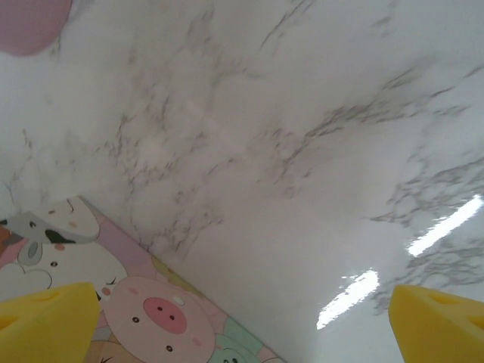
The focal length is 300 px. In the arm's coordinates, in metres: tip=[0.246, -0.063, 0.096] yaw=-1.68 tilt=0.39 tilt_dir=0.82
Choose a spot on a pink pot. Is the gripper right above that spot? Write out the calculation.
Pink pot: pixel (31, 23)
Going straight down, the gripper lands at: (290, 218)
Offset right in the picture ≈ -0.152 m
Offset up in the picture ≈ 0.112 m
Picture right, in the arm's axes = (cos(yaw), sin(yaw)) = (cos(-1.68), sin(-1.68)) = (-0.109, -0.994)
Picture up, in the arm's axes = (-sin(yaw), cos(yaw)) = (0.994, -0.109)
Move = offset right · picture right + offset up · picture up = -0.152 · (-0.109, -0.994) + 0.112 · (0.994, -0.109) = (0.128, 0.139) m
Goal = tip + move = (0.246, -0.063) + (0.128, 0.139) = (0.374, 0.076) m
Distance to move = √(0.128² + 0.139²) = 0.189 m
Lined up (within 0.02 m)? 0.189 ≥ 0.02, so no
